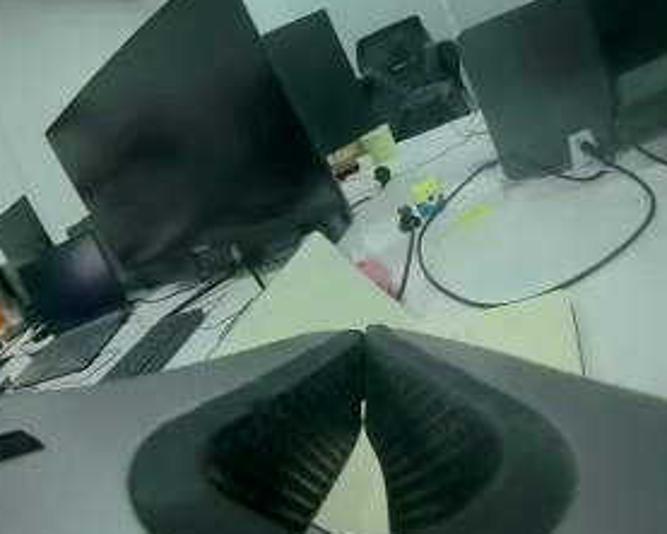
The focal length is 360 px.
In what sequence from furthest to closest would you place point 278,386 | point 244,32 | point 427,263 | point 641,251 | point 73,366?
point 73,366, point 427,263, point 244,32, point 641,251, point 278,386

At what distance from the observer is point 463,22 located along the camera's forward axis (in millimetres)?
2340

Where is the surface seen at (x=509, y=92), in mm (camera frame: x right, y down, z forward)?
(253, -235, 442)

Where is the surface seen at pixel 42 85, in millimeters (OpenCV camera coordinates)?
(-2349, -1244, 2222)

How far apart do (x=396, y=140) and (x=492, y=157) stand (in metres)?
0.827

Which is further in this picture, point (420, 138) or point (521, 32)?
point (420, 138)

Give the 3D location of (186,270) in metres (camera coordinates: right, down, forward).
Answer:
(-0.310, 0.017, 0.773)

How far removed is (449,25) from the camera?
2.383 metres

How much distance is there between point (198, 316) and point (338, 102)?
2.212 feet

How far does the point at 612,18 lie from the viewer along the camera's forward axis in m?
0.251

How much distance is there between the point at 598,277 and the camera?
0.315 metres

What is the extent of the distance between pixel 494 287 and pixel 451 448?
1.112ft

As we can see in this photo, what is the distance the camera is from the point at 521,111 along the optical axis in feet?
1.482

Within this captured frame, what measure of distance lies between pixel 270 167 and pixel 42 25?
3.379 meters

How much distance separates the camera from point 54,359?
0.803 metres

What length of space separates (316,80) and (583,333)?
894 millimetres

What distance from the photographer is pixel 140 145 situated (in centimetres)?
56.7

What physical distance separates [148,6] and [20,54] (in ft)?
5.085

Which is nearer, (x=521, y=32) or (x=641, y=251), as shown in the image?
(x=641, y=251)

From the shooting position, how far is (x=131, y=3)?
2.867 metres

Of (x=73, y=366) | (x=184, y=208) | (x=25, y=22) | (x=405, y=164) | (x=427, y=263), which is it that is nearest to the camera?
(x=427, y=263)

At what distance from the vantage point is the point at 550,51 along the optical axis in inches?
15.20

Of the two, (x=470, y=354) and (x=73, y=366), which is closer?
(x=470, y=354)
